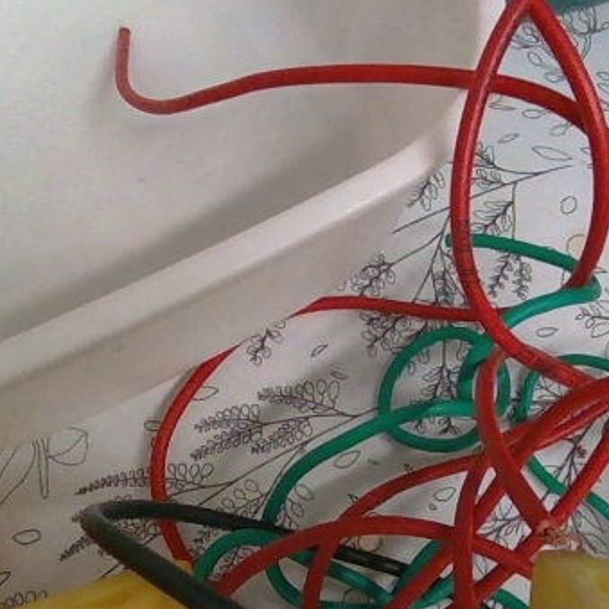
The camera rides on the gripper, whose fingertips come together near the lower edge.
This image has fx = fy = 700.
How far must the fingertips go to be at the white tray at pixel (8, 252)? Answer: 125 millimetres.
